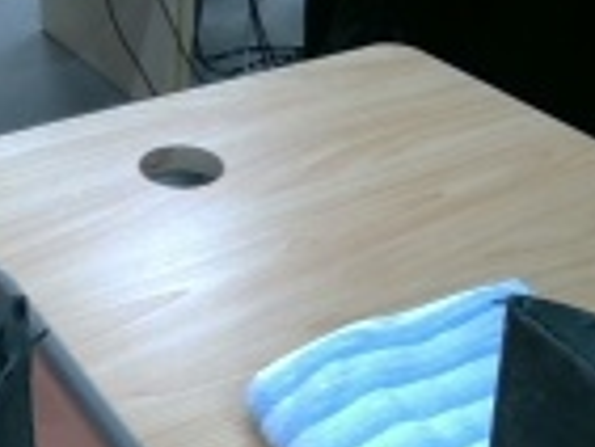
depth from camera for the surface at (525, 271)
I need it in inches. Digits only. 19.0
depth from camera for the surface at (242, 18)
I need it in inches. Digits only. 79.4
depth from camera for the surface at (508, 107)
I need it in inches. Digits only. 25.5
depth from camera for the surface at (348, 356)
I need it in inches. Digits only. 14.6
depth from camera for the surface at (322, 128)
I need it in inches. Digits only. 23.5
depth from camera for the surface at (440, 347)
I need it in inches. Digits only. 15.6
